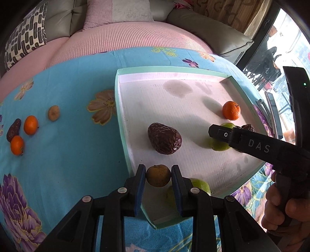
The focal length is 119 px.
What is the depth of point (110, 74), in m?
0.208
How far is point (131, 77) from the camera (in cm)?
19.2
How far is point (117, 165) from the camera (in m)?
0.140
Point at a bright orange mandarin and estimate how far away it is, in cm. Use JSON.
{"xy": [231, 110], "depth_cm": 18.6}
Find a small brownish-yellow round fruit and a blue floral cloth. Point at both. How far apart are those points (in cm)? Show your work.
Small brownish-yellow round fruit: pixel (157, 174), depth ≈ 11.5 cm
Blue floral cloth: pixel (68, 135), depth ≈ 14.2 cm
Difference across the image ≈ 14.1 cm
Depth difference = 14.2 − 11.5 = 2.7 cm
Total distance = √(difference across the image² + depth difference²) = √(14.1² + 2.7²) = 14.4 cm
